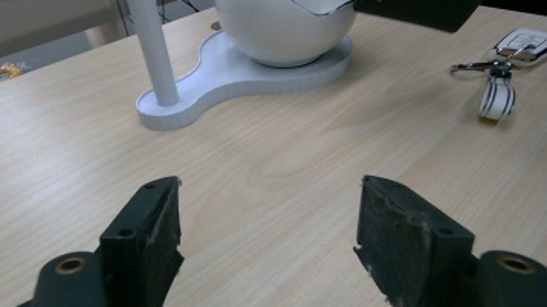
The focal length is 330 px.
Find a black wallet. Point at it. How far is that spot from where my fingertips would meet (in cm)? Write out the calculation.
Where the fingertips would meet: pixel (271, 197), depth ~ 11.4 cm
Black wallet: pixel (439, 11), depth ~ 25.7 cm
Forward = object depth - fingertip depth = 25.7 - 11.4 = 14.3 cm
Right of the fingertips ~ 14.4 cm
Down from the fingertips ~ -13.6 cm
Straight-line distance = sqrt(forward**2 + right**2 + down**2) = sqrt(14.3**2 + 14.4**2 + (-13.6)**2) = 24.4 cm
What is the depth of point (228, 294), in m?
0.174
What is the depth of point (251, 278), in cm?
18.0
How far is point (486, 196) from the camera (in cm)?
20.9
